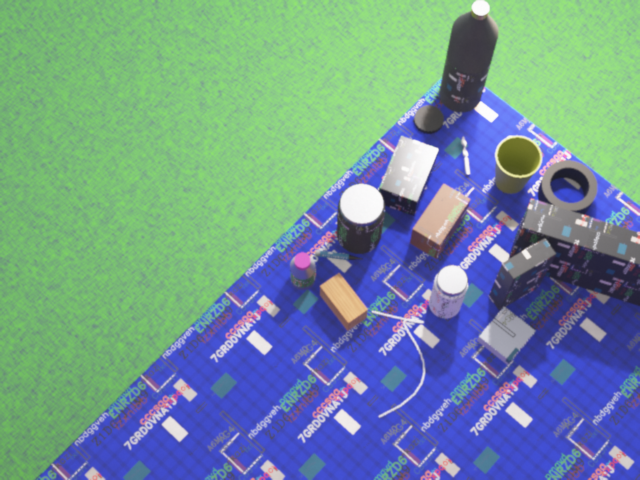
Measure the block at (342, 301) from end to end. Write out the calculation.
Physical span ≈ 9.7 cm
Edge pixels: (327, 281), (359, 322)
Span in pixels = √((359 - 327)² + (322 - 281)²) = 52 px
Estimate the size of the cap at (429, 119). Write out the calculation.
Physical span ≈ 5.9 cm
Edge pixels: (414, 119), (443, 119)
Span in pixels = 443 - 414 = 29 px
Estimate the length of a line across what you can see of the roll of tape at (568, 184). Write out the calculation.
Physical span ≈ 10.5 cm
Edge pixels: (543, 176), (596, 193)
Span in pixels = √((596 - 543)² + (193 - 176)²) = 56 px
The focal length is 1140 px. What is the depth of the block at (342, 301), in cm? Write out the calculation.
Depth = focal length × physical span / span in pixels = 1140 × 9.7 / 52 = 212.7 cm
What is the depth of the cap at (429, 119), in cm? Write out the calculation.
Depth = focal length × physical span / span in pixels = 1140 × 5.9 / 29 = 231.9 cm
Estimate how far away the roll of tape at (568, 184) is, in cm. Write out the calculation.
Depth = focal length × physical span / span in pixels = 1140 × 10.5 / 56 = 213.8 cm
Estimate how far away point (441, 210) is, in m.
2.160
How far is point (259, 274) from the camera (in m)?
2.187
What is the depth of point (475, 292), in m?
2.175
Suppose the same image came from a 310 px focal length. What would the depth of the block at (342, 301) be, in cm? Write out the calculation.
Depth = focal length × physical span / span in pixels = 310 × 9.7 / 52 = 57.8 cm
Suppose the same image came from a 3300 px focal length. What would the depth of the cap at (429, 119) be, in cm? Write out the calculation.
Depth = focal length × physical span / span in pixels = 3300 × 5.9 / 29 = 671.4 cm
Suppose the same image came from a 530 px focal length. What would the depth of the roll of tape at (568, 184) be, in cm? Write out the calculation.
Depth = focal length × physical span / span in pixels = 530 × 10.5 / 56 = 99.4 cm
